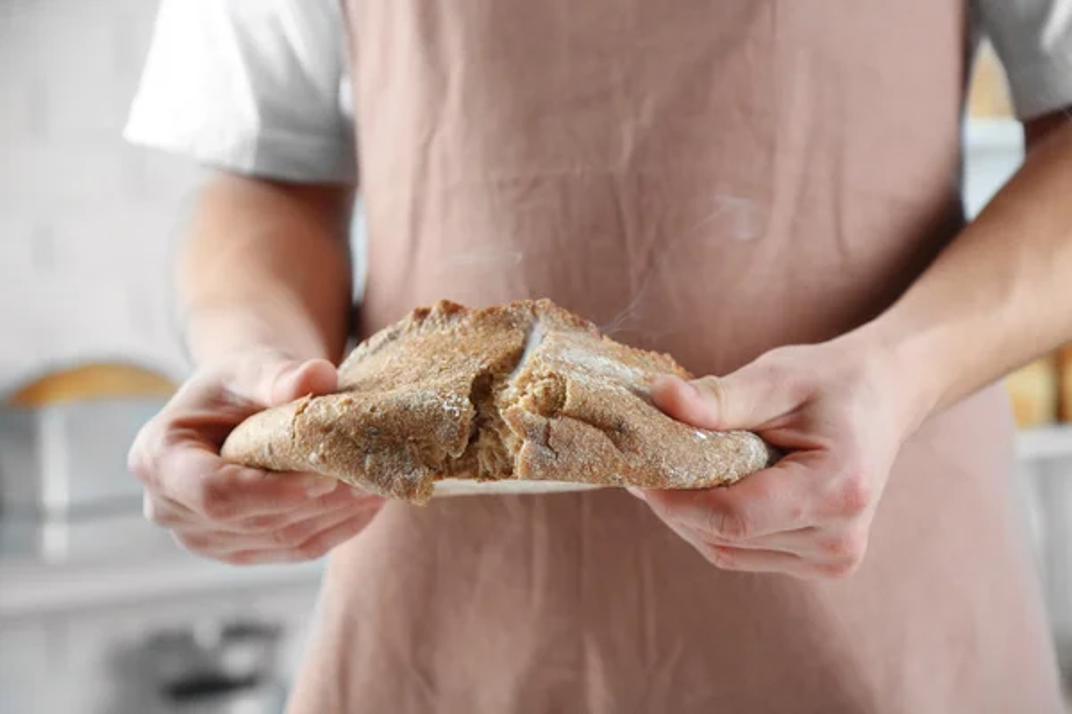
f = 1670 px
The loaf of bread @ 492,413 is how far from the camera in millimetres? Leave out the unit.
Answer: 741
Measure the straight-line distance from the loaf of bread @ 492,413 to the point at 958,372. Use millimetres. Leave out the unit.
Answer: 262
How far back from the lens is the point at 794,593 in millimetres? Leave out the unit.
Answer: 889
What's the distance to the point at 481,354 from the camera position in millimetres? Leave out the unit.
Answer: 772
